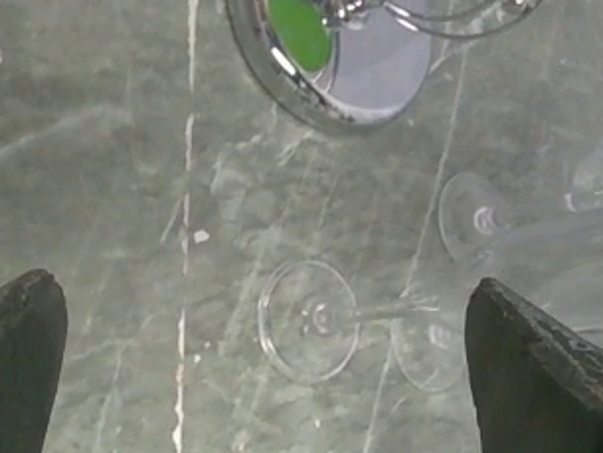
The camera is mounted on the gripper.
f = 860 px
Operator: How far is the spot at pixel column 339, row 177 from where the picture was taken? Measure in cm. A rough figure will do.
Robot: 50 cm
Operator: How much distance separates the camera from the spot at pixel column 459, row 91? Measure in cm. A rough figure will do.
Robot: 58 cm
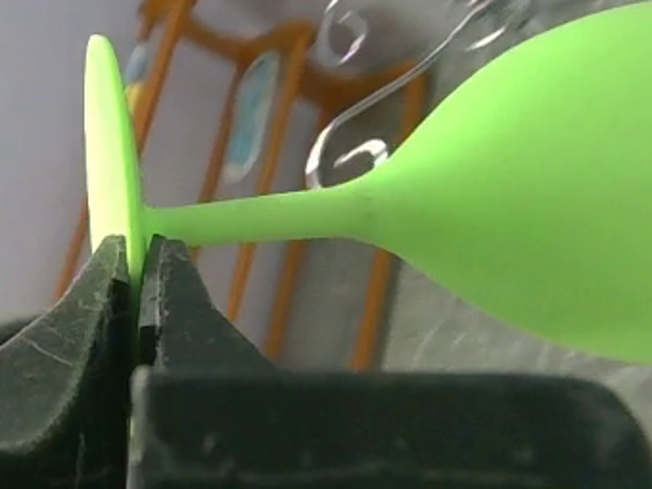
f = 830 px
Operator: How far is the spot at pixel column 445, row 455 from where the picture was taken? Measure in cm. A rough figure will do.
Robot: 4 cm
Operator: How much distance separates the camera from the spot at pixel column 213, row 123? Measure in cm. A rough figure will do.
Robot: 101 cm
